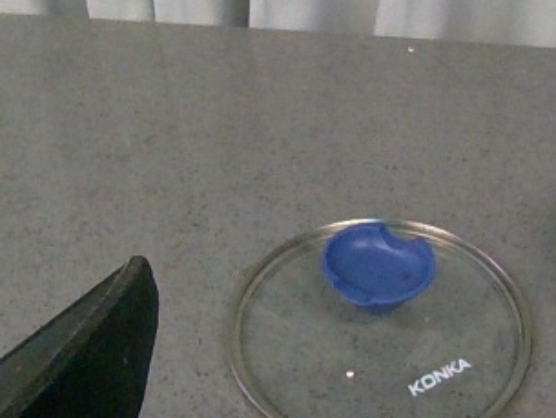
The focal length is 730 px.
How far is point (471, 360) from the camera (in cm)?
39.2
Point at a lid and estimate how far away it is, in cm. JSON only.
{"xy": [365, 365], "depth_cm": 38.7}
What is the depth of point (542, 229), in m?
0.489
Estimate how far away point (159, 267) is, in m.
0.450
